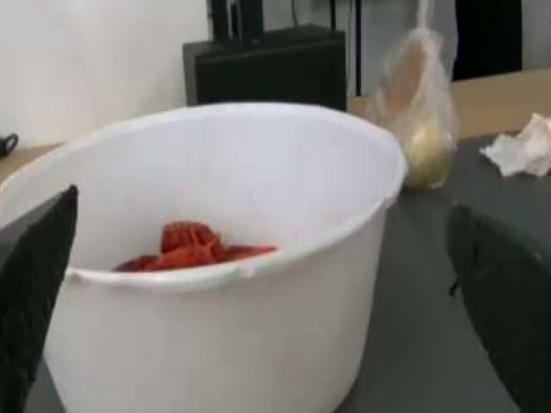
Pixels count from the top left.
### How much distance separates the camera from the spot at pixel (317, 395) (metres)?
0.252 m

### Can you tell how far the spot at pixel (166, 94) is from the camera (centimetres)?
79.0 cm

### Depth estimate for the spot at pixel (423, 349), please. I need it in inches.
12.4 in

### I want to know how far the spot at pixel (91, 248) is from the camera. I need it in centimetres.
34.1 cm

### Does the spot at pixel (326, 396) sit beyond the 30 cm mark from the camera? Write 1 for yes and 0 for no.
0

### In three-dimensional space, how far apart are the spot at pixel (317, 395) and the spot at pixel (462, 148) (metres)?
0.400 m

